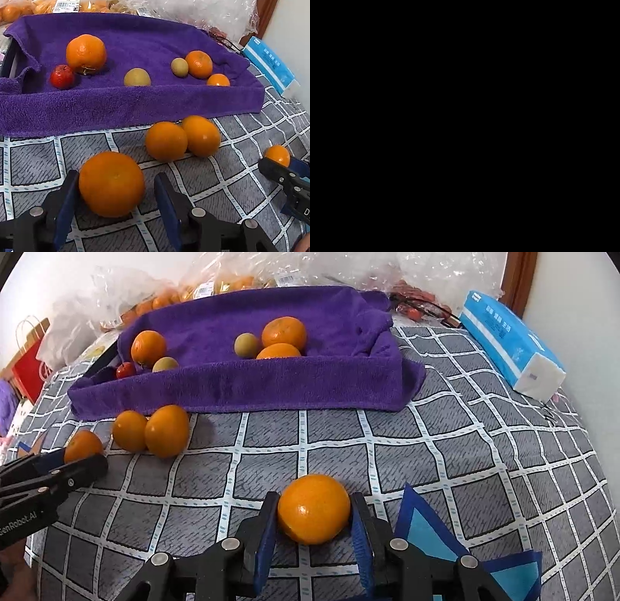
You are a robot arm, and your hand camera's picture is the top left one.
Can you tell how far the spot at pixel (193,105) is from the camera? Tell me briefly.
The depth is 17.9 centimetres.
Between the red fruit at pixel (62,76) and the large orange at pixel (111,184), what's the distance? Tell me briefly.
About 11.2 centimetres, straight-line.
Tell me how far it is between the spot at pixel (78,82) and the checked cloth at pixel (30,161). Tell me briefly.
It comes to 9.5 centimetres.
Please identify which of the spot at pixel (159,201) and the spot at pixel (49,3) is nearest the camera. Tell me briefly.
It looks like the spot at pixel (159,201) is nearer.
